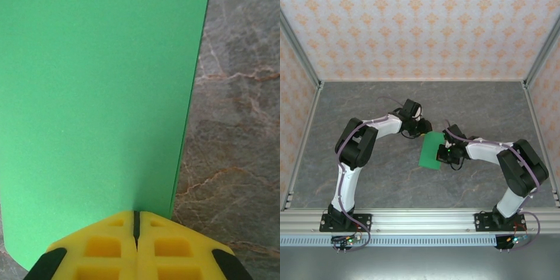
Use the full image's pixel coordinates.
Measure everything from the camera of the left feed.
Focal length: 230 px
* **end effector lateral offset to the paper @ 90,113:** Left 1.9 cm
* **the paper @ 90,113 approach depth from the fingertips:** 1.5 cm
